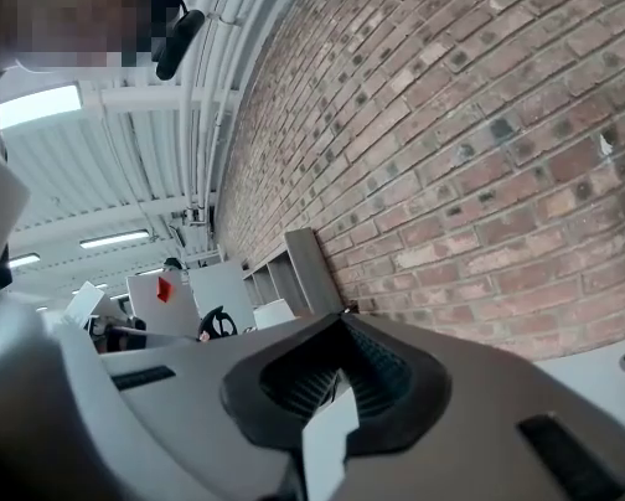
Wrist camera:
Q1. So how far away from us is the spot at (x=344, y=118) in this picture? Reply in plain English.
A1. Its depth is about 49.3 centimetres.

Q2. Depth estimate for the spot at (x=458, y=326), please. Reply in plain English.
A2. It's roughly 38.9 centimetres from the lens.

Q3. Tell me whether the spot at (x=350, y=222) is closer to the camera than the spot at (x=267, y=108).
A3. yes

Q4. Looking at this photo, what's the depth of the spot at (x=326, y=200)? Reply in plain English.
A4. The spot at (x=326, y=200) sits about 66.7 centimetres away.

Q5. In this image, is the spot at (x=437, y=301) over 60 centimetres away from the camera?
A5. no

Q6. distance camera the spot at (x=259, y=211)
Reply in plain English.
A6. It's roughly 126.5 centimetres from the lens.

